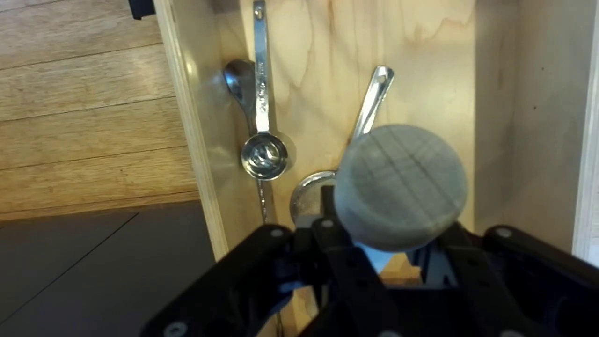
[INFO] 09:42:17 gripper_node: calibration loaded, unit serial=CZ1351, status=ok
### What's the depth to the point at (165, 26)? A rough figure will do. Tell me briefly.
Around 22 centimetres.

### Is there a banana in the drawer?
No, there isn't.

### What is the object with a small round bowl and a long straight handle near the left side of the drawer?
It is a measuring spoon.

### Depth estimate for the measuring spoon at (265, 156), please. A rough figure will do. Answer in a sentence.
The camera is 31 centimetres from the measuring spoon at (265, 156).

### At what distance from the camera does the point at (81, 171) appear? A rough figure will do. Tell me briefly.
100 centimetres, roughly.

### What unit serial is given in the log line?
The unit serial is CZ1351.

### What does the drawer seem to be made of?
The drawer seems to be made of light-coloured wood.

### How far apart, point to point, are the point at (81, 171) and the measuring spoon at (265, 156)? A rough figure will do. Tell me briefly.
Estimated: 92 centimetres.

